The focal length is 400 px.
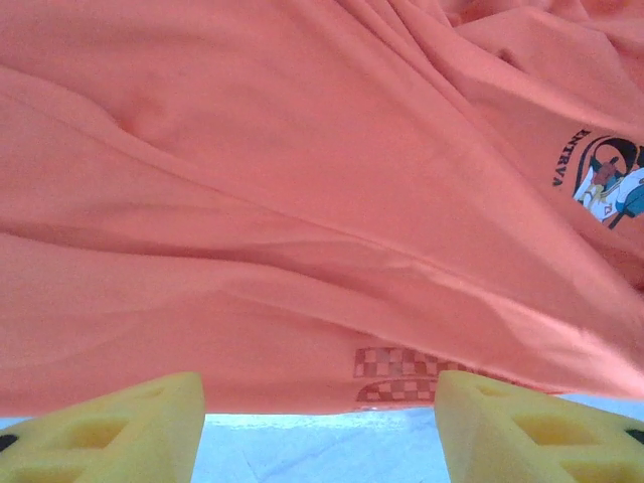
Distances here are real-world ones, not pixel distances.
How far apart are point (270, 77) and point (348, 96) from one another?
38mm

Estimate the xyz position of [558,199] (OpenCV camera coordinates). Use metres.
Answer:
(0.137, -0.024, 0.221)

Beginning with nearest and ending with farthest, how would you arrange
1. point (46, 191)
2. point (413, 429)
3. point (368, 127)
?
point (46, 191) → point (368, 127) → point (413, 429)

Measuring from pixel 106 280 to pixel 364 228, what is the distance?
0.399 feet

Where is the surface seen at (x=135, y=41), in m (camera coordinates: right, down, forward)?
(-0.076, -0.084, 0.164)

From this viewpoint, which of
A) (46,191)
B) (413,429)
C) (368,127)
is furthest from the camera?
(413,429)

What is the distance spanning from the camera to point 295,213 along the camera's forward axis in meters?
0.190

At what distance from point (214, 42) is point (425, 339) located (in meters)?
0.175

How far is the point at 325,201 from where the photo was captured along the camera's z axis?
0.632 ft

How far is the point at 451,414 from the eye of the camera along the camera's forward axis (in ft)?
0.278

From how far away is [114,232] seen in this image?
17.1cm

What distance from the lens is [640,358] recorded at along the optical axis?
221mm

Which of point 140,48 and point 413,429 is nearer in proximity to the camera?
point 140,48

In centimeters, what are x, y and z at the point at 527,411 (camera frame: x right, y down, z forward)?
(3.8, 3.0, 7.1)

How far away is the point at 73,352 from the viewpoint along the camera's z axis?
17.3 cm

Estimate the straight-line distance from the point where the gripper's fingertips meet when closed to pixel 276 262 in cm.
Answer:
10.3

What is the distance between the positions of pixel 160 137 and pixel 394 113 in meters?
0.111

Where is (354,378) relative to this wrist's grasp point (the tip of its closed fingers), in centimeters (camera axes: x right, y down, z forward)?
(1.9, 3.5, 11.1)

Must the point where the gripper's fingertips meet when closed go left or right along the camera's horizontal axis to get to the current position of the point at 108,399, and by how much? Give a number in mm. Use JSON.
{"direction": "left", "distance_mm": 41}

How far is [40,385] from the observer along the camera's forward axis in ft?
0.562

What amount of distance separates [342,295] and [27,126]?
155 mm

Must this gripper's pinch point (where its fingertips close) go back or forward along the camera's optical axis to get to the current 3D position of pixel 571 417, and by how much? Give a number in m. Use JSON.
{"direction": "back", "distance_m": 0.024}

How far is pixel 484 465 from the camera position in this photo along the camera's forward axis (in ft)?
0.229

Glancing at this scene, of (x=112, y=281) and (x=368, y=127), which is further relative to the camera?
(x=368, y=127)

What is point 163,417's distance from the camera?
72 mm

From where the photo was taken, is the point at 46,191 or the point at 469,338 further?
the point at 469,338

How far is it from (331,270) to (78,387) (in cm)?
12.7
